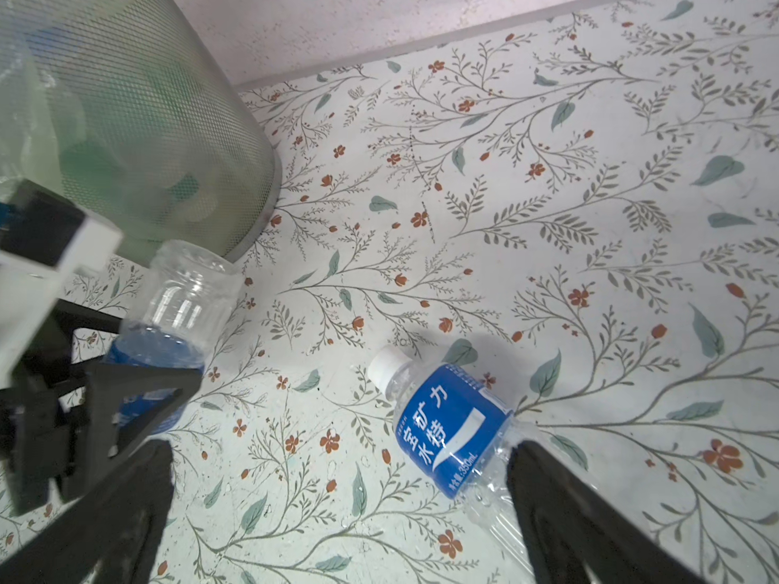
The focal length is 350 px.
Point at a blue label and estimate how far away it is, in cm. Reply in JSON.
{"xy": [453, 416], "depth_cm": 20.6}
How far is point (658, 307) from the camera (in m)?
0.240
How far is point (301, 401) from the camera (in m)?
0.317
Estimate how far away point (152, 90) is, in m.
0.291
